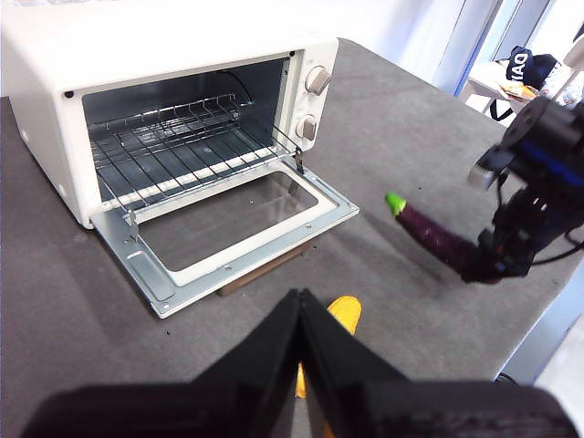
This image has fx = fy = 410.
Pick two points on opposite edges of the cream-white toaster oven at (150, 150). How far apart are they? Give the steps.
Physical span: about 36.6 cm
Endpoints: (40, 164), (317, 129)
Apparent span = sqrt((317 - 40)^2 + (164 - 129)^2) = 279 px
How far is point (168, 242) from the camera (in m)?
0.517
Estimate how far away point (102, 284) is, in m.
0.459
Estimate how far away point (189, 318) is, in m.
0.447
